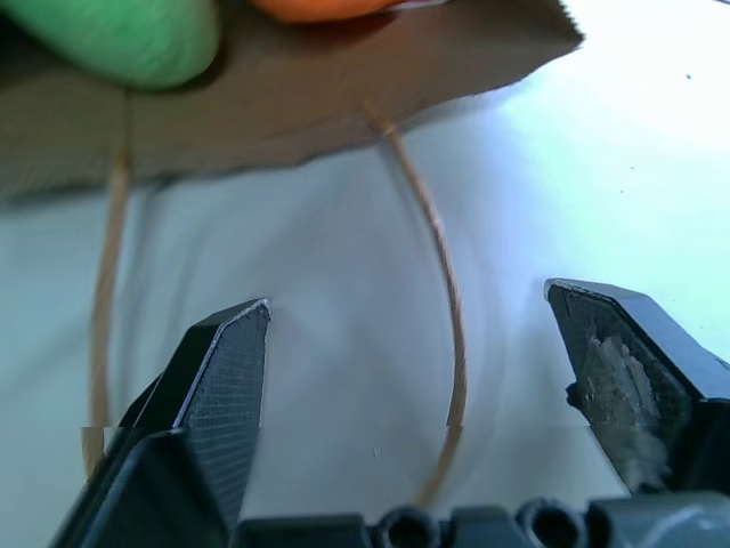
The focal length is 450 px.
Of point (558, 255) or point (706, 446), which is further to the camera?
point (558, 255)

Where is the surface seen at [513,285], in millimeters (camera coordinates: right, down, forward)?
(40, 3, 116)

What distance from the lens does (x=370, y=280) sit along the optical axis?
0.115 meters

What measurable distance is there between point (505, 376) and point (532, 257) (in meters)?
0.035

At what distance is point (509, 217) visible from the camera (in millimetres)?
126

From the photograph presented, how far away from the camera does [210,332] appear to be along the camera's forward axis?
0.077 metres

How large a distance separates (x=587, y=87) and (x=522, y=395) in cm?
10.7

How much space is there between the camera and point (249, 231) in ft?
0.390

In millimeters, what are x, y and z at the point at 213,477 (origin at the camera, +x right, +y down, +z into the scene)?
(-22, 30, 67)

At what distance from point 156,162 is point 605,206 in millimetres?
126

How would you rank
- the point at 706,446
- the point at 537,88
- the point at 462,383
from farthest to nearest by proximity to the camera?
the point at 537,88 → the point at 462,383 → the point at 706,446

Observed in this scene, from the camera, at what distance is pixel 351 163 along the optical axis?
0.128 m

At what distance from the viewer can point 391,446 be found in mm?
98

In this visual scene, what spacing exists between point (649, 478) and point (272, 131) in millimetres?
116

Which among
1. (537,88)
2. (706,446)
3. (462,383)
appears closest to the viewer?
(706,446)

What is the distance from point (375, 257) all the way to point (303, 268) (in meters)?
0.019

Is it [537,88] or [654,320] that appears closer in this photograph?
[654,320]

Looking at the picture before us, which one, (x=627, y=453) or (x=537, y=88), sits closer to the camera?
(x=627, y=453)

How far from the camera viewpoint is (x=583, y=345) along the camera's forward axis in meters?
0.087

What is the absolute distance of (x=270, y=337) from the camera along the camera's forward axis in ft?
0.358

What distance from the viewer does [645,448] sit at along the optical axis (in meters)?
0.069

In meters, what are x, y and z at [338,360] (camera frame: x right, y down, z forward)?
(-0.005, 0.020, 0.107)
